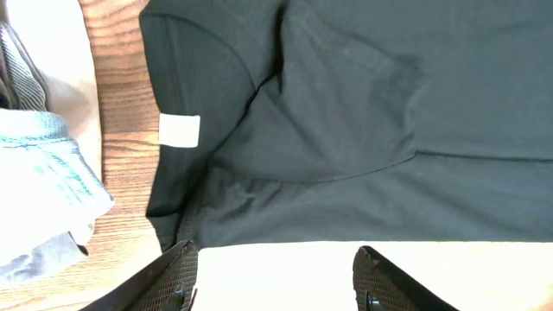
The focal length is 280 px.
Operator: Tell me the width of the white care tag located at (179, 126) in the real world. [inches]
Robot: 1.3 in
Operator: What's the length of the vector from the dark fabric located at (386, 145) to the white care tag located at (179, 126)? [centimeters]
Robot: 19.8 cm
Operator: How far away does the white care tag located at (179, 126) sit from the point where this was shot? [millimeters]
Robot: 243 mm
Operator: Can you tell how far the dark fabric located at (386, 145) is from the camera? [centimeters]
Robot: 27.9 cm
